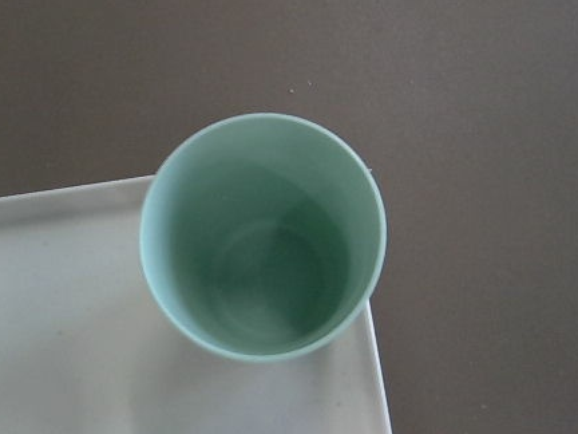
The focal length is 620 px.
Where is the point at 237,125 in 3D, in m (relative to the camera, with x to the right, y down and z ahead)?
(-0.016, -0.029, 0.195)

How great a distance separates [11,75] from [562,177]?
261 millimetres

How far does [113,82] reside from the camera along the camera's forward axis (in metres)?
0.296

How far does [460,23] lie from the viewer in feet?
0.984

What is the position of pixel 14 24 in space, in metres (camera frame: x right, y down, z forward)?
(-0.139, -0.097, 0.307)

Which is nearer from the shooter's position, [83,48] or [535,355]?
[535,355]

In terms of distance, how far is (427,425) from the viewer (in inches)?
9.87

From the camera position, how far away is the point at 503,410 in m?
0.252

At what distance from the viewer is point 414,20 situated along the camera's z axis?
0.301 metres

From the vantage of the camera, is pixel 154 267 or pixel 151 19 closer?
pixel 154 267

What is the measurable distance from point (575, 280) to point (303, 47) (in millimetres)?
159

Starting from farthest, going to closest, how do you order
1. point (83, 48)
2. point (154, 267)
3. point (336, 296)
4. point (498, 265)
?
point (83, 48)
point (498, 265)
point (336, 296)
point (154, 267)

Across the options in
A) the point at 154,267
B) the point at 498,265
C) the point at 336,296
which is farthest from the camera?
the point at 498,265

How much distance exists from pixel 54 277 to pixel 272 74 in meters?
0.138

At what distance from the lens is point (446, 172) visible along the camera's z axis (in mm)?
280

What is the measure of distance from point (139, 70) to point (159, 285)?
0.478 ft

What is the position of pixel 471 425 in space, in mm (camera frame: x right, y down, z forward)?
(73, 83, 250)

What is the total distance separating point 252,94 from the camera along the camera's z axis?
0.961 ft

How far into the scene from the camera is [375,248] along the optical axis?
0.629 ft

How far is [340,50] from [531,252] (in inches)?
4.94

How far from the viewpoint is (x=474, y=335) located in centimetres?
26.0

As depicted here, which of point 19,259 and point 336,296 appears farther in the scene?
point 19,259

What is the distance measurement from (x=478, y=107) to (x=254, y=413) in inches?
6.59
